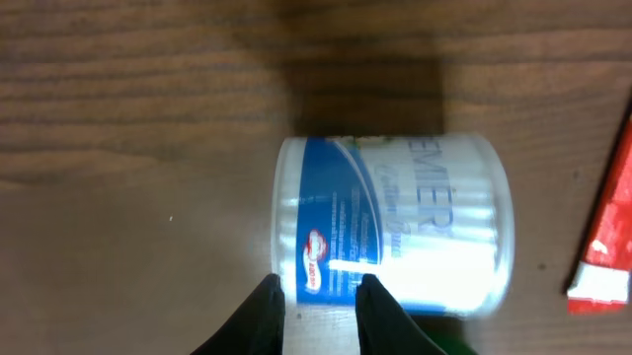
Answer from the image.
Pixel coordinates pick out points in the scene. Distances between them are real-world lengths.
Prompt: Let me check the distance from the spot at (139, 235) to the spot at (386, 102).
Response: About 6.6 inches, straight-line.

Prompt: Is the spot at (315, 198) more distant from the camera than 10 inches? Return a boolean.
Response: False

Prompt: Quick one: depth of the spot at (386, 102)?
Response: Somewhere near 6.7 inches.

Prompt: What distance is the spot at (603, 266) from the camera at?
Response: Its depth is about 7.2 inches.

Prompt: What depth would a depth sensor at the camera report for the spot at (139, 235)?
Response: 7.8 inches.

